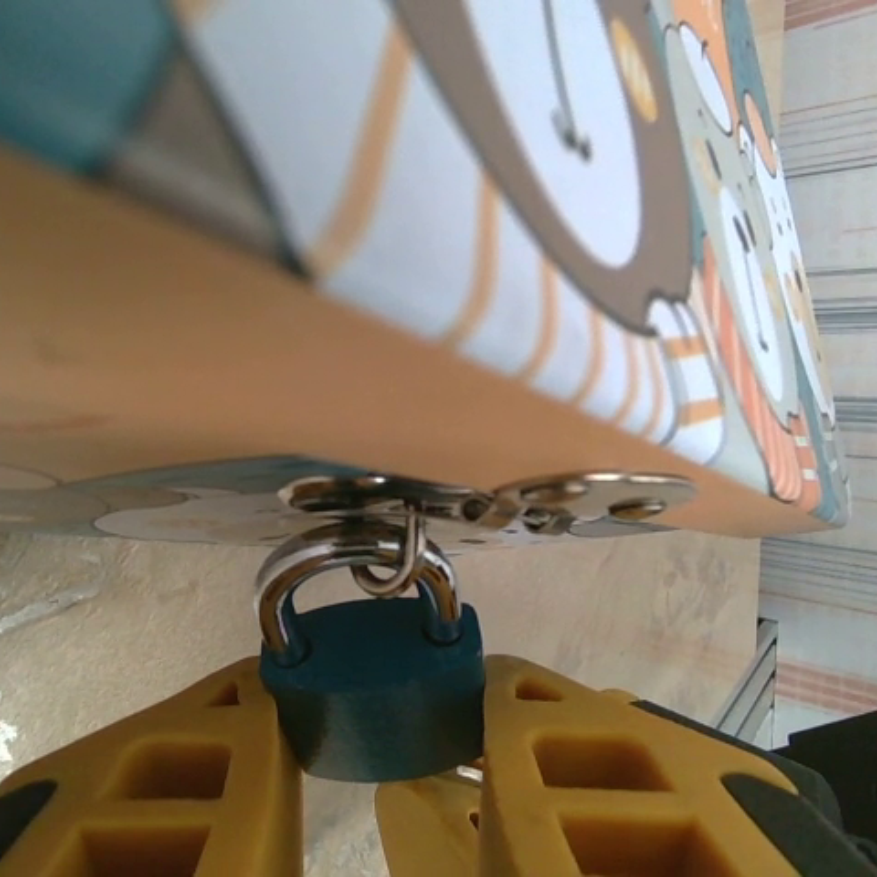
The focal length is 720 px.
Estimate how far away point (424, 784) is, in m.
0.108
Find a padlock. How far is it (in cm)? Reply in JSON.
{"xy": [375, 680], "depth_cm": 7.8}
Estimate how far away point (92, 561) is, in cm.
12.6
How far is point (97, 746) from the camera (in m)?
0.070
